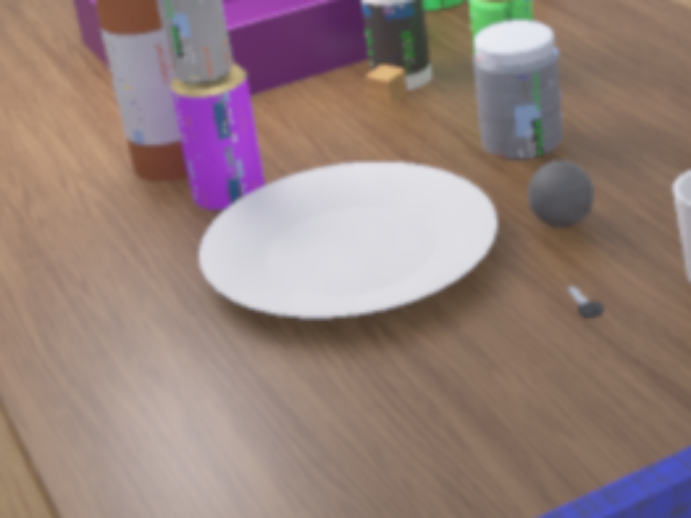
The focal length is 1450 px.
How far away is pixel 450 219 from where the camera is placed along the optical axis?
1.245m

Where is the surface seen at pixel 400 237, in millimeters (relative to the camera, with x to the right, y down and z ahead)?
(47, -18, 1240)

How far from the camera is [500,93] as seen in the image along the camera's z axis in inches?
51.32

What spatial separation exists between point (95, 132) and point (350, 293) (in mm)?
446

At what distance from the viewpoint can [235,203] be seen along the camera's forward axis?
4.248 feet

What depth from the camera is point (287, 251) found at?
1.246 meters

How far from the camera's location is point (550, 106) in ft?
4.318

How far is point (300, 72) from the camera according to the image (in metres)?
1.551

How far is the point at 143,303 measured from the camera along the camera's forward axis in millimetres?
1211

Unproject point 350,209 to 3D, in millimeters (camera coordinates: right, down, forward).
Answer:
(5, -45, 1294)

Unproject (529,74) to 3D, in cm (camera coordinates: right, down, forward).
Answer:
(16.5, -16.5, 129.0)

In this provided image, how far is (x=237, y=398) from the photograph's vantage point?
108.2 cm

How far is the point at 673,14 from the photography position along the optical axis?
159.0 centimetres
